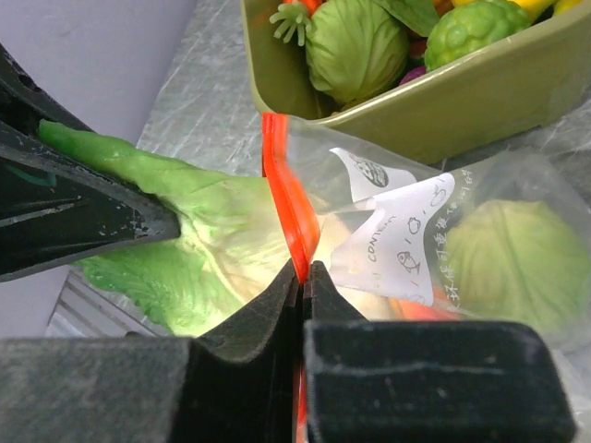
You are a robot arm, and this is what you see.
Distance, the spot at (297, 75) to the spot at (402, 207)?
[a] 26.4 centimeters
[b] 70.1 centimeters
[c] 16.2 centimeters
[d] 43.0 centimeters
[a]
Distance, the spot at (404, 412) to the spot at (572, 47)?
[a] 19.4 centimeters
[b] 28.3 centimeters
[b]
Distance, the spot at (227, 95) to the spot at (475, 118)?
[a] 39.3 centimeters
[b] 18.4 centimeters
[a]
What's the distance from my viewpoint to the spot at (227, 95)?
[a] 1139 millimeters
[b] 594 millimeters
[b]
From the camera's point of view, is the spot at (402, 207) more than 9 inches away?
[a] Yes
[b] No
[b]
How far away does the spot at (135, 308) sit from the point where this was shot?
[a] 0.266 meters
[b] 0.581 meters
[b]
